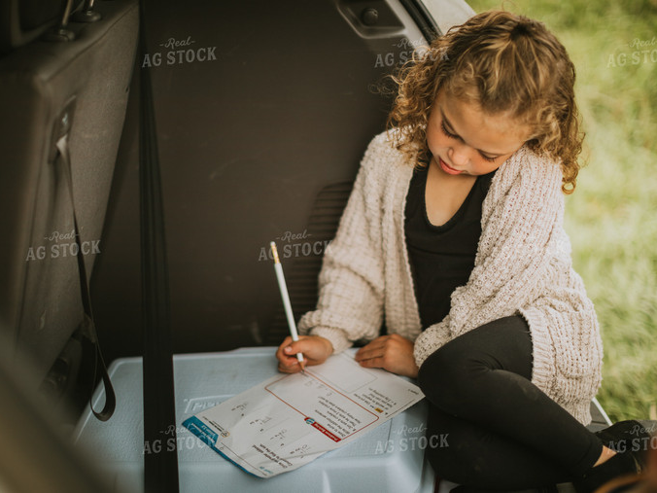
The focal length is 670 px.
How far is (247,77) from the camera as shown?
1.15 m

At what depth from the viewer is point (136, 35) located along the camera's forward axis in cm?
101

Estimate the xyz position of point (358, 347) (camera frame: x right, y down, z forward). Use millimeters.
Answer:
(59, 200, 1320)

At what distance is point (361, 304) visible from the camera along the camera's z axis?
1.29m

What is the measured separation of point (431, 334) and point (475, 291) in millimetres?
114

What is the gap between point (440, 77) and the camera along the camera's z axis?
1064 mm

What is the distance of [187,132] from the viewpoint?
1.17 metres

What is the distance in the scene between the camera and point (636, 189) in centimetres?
160

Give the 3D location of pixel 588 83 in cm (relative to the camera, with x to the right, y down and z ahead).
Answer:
(61, -39, 158)

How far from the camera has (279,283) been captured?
45.7 inches

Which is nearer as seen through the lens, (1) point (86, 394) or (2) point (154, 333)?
(2) point (154, 333)

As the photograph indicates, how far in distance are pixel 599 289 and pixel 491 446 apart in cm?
73

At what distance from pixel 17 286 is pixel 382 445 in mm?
572

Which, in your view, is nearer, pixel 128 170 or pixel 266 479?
pixel 266 479

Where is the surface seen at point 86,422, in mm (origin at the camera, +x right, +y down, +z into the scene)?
(-400, 290, 1102)

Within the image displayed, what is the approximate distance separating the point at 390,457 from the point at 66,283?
57cm

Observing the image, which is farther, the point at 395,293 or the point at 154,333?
the point at 395,293

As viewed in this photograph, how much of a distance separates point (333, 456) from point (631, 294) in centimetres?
92

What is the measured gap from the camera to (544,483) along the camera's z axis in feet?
3.34

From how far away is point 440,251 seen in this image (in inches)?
47.3

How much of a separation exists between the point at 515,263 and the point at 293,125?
0.45 m
